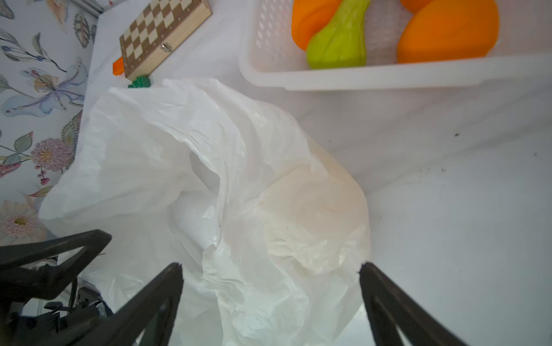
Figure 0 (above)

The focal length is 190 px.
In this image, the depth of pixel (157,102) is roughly 184 millimetres.
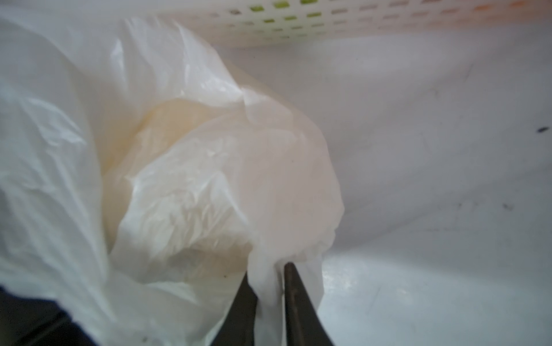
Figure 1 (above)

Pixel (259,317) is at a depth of 78 millimetres.
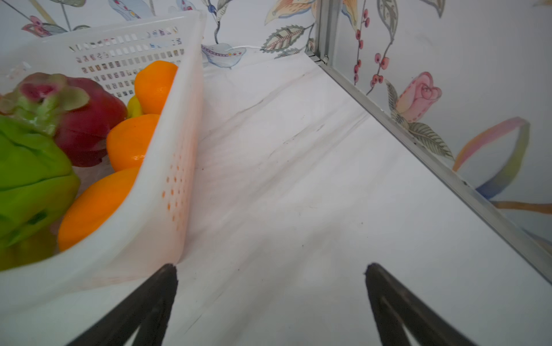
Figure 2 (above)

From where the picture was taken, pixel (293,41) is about 439 millimetres away.
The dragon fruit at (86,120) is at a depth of 182 millimetres.
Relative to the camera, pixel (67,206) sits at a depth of 139 millimetres.
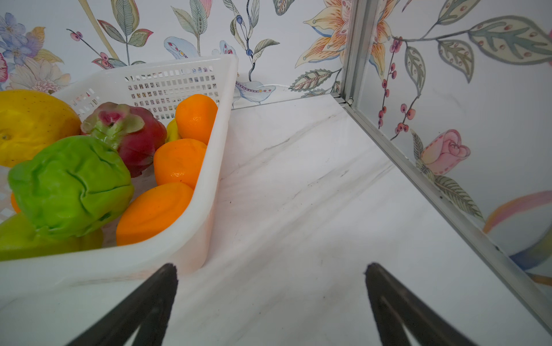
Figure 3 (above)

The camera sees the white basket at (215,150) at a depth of 149 millimetres.
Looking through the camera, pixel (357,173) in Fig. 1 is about 122 millimetres away.
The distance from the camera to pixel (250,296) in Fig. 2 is 142 millimetres.
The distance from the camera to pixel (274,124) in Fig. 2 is 265 millimetres.
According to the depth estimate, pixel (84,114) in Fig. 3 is 294 millimetres from the camera.
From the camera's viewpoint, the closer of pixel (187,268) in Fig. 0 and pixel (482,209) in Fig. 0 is pixel (482,209) in Fig. 0.
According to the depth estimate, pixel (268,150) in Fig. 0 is 186 millimetres from the camera.
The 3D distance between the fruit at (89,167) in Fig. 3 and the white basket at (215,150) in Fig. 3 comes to 89 millimetres.
